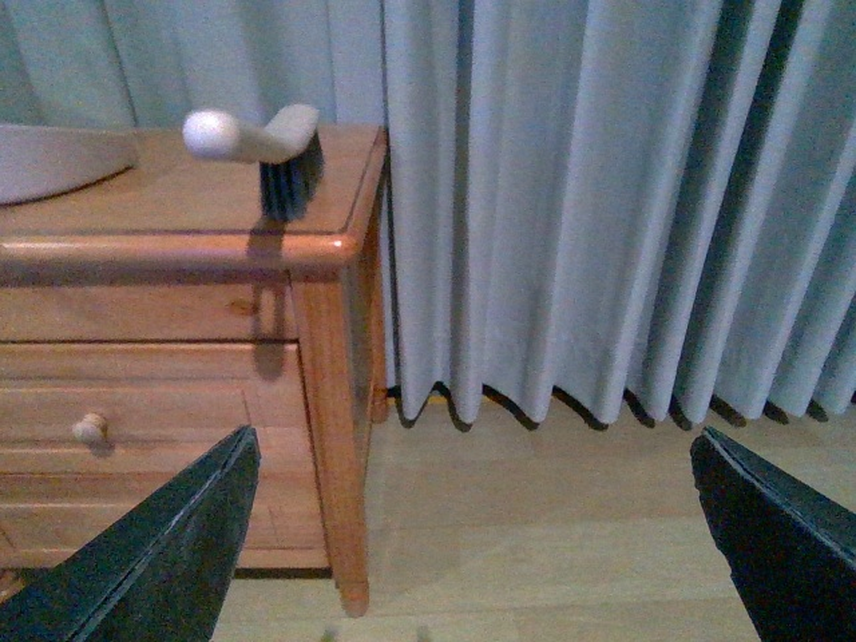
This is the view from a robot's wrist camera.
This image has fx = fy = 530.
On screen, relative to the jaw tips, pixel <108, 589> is lower.
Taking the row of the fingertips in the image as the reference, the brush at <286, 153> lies above it.
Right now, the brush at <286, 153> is 31.2 cm from the gripper tips.
